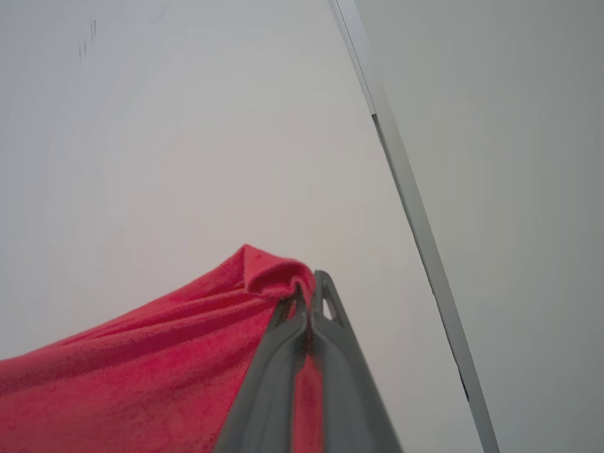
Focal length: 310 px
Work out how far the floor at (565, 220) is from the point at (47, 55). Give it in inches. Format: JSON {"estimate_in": 27.3}
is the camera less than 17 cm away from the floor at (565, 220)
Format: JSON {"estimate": false}
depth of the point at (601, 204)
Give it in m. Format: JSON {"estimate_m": 0.345}
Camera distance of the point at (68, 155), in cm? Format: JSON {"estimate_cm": 38.6}
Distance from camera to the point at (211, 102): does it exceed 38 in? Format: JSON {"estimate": false}
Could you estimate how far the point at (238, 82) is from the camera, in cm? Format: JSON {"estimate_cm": 39.8}
